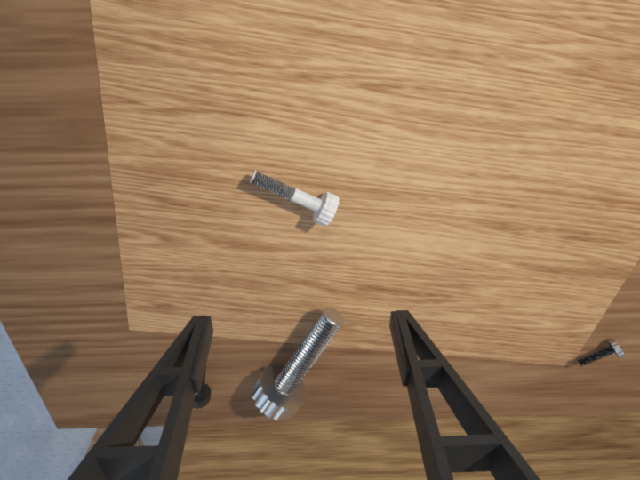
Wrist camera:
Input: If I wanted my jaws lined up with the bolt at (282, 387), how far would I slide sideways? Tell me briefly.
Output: Should be 18 mm to the left.
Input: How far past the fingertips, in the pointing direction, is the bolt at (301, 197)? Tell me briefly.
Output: Looks like 113 mm.
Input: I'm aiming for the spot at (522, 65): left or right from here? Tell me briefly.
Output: Confirmed: right.
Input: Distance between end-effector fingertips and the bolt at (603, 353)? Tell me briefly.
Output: roughly 292 mm
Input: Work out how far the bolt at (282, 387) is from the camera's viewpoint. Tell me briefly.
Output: Estimated at 319 mm.
